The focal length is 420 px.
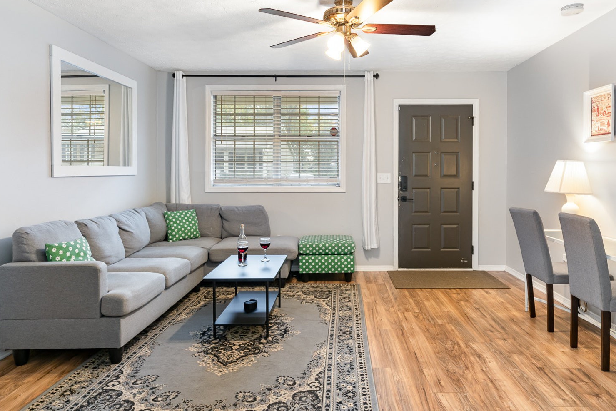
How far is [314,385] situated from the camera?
2.51 metres

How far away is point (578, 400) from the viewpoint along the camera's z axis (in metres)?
2.25

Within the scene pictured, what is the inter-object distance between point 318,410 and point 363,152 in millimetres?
3389

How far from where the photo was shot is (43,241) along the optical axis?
300 cm

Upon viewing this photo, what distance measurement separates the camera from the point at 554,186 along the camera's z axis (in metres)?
3.44

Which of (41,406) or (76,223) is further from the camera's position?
(76,223)

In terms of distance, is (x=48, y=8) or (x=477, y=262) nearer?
(x=48, y=8)

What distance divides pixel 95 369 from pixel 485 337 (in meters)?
2.71

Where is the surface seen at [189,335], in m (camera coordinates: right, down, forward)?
(-0.88, 0.98, 3.32)

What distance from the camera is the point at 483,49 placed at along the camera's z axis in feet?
13.3

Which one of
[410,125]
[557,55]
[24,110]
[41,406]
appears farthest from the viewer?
[410,125]

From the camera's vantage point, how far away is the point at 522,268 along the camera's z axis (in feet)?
15.2

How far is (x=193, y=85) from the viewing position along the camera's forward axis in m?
5.32

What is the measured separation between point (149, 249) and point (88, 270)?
151cm

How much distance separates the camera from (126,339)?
2898mm

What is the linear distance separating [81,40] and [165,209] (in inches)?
80.0

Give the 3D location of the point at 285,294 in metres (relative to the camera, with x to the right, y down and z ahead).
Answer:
(-0.21, 0.90, 4.34)

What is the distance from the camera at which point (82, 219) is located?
3.83 m

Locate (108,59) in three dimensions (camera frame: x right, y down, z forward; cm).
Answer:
(-195, -145, 417)

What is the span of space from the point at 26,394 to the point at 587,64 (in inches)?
182

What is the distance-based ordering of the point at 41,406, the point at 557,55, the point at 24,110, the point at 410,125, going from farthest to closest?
the point at 410,125 → the point at 557,55 → the point at 24,110 → the point at 41,406

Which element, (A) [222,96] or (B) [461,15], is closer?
(B) [461,15]

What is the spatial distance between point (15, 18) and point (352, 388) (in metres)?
3.37
